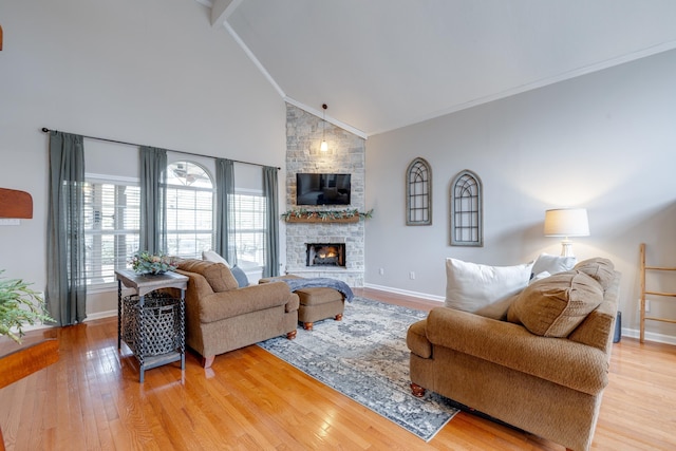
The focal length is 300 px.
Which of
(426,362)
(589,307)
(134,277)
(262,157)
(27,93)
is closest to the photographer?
(589,307)

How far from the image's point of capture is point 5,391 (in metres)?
2.24

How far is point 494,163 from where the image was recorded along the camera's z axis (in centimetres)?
448

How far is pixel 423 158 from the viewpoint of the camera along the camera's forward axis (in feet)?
17.3

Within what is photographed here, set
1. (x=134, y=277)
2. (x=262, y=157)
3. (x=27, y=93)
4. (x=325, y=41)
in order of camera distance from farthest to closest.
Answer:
(x=262, y=157)
(x=325, y=41)
(x=27, y=93)
(x=134, y=277)

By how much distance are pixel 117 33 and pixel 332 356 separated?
5062mm

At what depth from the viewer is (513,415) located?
176 centimetres

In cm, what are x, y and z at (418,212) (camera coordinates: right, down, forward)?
(142, -22, 535)

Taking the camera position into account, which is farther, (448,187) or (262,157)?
(262,157)

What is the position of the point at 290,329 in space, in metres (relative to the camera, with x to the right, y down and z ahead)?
(-0.51, 1.11, 3.27)

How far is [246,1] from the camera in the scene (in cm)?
459

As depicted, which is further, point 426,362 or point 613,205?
point 613,205

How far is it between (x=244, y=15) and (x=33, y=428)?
5.51m

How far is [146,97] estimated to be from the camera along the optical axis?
4418mm

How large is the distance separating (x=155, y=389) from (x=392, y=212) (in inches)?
174

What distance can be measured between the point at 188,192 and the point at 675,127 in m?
6.25

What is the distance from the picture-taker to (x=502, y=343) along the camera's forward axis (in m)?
1.73

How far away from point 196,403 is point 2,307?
1792mm

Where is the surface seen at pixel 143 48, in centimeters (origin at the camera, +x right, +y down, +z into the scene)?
(-281, -256, 439)

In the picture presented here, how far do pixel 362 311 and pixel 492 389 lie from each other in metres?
2.64

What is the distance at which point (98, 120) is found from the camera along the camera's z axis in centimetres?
402

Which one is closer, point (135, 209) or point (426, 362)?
point (426, 362)

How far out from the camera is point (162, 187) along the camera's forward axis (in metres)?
4.54
